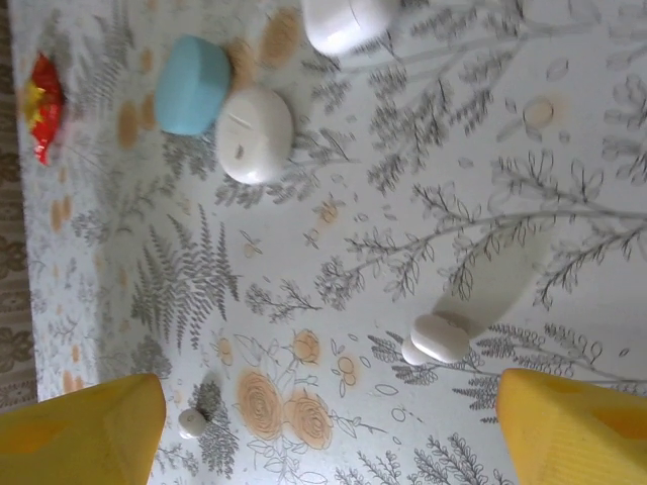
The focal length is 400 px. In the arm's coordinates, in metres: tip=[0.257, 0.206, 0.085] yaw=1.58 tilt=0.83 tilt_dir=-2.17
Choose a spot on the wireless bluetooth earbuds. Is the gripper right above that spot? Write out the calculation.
Wireless bluetooth earbuds: at (437, 338)
Where the gripper would land: (446, 341)
Gap right in the image ≈ -0.003 m
Gap up in the image ≈ 0.000 m
Image right, in the arm's axes = (cos(yaw), sin(yaw)) = (cos(1.58), sin(1.58)) = (-0.009, 1.000)
Image up, in the arm's axes = (-sin(yaw), cos(yaw)) = (-1.000, -0.009)
Move = gap right × image right + gap up × image up = -0.003 × (-0.009, 1.000) + 0.000 × (-1.000, -0.009) = (0.000, -0.003) m
Target = tip + move = (0.257, 0.206) + (0.000, -0.003) = (0.257, 0.203) m
Distance to move = √(0.000² + (-0.003)²) = 0.003 m
Lined up (within 0.02 m)? 0.003 < 0.02, so yes
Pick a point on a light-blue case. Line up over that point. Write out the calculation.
Light-blue case: at (192, 85)
Where the gripper would land: (446, 341)
Gap right in the image ≈ -0.138 m
Gap up in the image ≈ 0.124 m
Image right, in the arm's axes = (cos(yaw), sin(yaw)) = (cos(1.58), sin(1.58)) = (-0.009, 1.000)
Image up, in the arm's axes = (-sin(yaw), cos(yaw)) = (-1.000, -0.009)
Move = gap right × image right + gap up × image up = -0.138 × (-0.009, 1.000) + 0.124 × (-1.000, -0.009) = (-0.123, -0.139) m
Target = tip + move = (0.257, 0.206) + (-0.123, -0.139) = (0.134, 0.067) m
Distance to move = √((-0.123)² + (-0.139)²) = 0.186 m
Lined up to begin with (within 0.02 m)? 0.186 ≥ 0.02, so no
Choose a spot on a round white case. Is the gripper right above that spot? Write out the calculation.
Round white case: at (255, 134)
Where the gripper would land: (446, 341)
Gap right in the image ≈ -0.090 m
Gap up in the image ≈ 0.088 m
Image right, in the arm's axes = (cos(yaw), sin(yaw)) = (cos(1.58), sin(1.58)) = (-0.009, 1.000)
Image up, in the arm's axes = (-sin(yaw), cos(yaw)) = (-1.000, -0.009)
Move = gap right × image right + gap up × image up = -0.090 × (-0.009, 1.000) + 0.088 × (-1.000, -0.009) = (-0.087, -0.091) m
Target = tip + move = (0.257, 0.206) + (-0.087, -0.091) = (0.170, 0.115) m
Distance to move = √((-0.087)² + (-0.091)²) = 0.126 m
Lined up (within 0.02 m)? 0.126 ≥ 0.02, so no
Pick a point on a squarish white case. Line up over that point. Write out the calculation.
Squarish white case: at (344, 20)
Where the gripper would land: (446, 341)
Gap right in the image ≈ -0.036 m
Gap up in the image ≈ 0.122 m
Image right, in the arm's axes = (cos(yaw), sin(yaw)) = (cos(1.58), sin(1.58)) = (-0.009, 1.000)
Image up, in the arm's axes = (-sin(yaw), cos(yaw)) = (-1.000, -0.009)
Move = gap right × image right + gap up × image up = -0.036 × (-0.009, 1.000) + 0.122 × (-1.000, -0.009) = (-0.122, -0.037) m
Target = tip + move = (0.257, 0.206) + (-0.122, -0.037) = (0.135, 0.169) m
Distance to move = √((-0.122)² + (-0.037)²) = 0.127 m
Lined up to begin with (within 0.02 m)? 0.127 ≥ 0.02, so no
